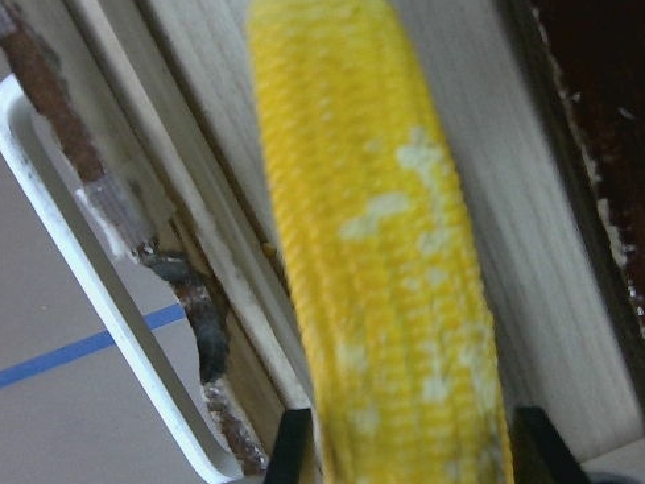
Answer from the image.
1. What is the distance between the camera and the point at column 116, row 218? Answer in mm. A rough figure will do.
166 mm
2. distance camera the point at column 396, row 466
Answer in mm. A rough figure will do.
135 mm
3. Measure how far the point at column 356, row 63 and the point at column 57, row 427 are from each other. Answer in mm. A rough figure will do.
342 mm
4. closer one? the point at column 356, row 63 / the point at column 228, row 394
The point at column 356, row 63
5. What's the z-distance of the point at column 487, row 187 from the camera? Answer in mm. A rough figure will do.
229 mm
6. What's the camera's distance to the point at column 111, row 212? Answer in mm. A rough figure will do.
166 mm
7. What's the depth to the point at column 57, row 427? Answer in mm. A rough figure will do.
397 mm
